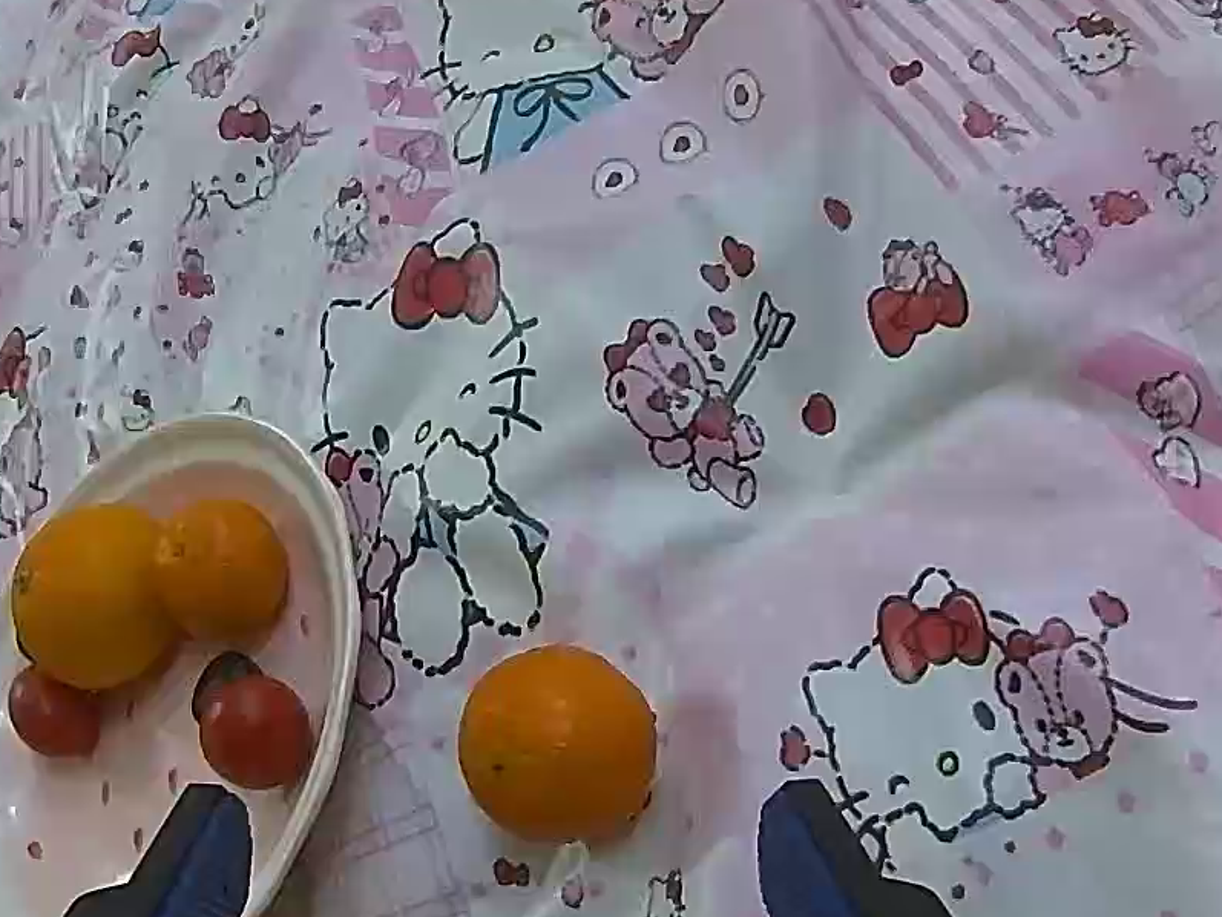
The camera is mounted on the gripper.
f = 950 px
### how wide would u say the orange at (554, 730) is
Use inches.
1.6 in

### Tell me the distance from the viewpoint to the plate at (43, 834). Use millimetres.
301 mm

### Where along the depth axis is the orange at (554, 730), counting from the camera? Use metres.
0.188 m

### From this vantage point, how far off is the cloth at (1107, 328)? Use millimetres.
172 mm

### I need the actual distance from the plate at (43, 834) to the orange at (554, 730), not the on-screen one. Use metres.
0.218 m

